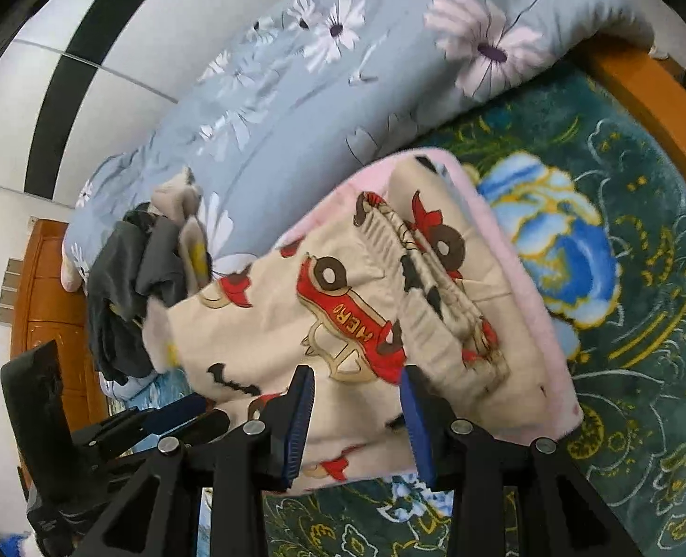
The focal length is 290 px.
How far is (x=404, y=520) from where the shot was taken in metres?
0.211

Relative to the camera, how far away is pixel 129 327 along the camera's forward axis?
474 mm

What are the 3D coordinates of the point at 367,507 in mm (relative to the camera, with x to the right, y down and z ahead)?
(23, 246, 238)

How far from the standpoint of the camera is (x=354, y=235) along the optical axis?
0.168 m

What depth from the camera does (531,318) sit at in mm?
145

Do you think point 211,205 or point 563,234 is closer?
point 563,234

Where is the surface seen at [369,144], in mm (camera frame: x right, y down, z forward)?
(24, -129, 254)

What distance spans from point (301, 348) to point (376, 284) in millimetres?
62

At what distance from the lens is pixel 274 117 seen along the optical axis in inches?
13.56

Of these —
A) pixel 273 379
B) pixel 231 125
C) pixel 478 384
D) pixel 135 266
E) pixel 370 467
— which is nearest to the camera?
pixel 478 384

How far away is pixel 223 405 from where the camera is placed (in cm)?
19.7

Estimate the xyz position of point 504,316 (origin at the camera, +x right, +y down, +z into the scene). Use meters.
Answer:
(0.075, 0.017, 0.119)

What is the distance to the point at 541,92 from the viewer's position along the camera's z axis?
0.686 feet

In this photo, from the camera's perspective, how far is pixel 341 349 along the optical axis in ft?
0.525

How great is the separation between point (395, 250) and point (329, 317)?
5.9cm

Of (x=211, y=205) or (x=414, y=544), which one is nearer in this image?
(x=414, y=544)

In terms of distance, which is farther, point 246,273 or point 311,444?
point 246,273

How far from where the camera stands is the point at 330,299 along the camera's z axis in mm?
169

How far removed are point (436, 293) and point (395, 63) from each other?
0.235 metres

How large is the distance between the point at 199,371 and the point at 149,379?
21.40 inches

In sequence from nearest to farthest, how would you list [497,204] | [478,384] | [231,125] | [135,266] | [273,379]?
1. [478,384]
2. [273,379]
3. [497,204]
4. [135,266]
5. [231,125]

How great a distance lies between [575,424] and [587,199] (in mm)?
185

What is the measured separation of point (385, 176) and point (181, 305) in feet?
0.641
